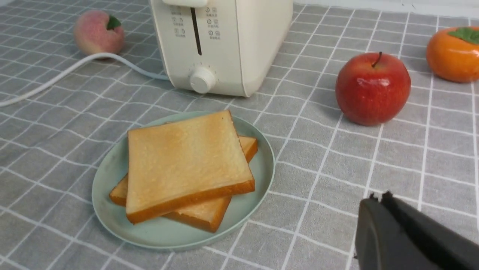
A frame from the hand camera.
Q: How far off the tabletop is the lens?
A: ~0.270 meters
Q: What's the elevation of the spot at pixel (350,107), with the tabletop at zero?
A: ~0.030 meters
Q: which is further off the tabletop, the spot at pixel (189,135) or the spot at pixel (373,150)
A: the spot at pixel (189,135)
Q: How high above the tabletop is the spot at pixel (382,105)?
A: ~0.040 meters
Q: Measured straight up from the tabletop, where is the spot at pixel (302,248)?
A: ~0.000 meters
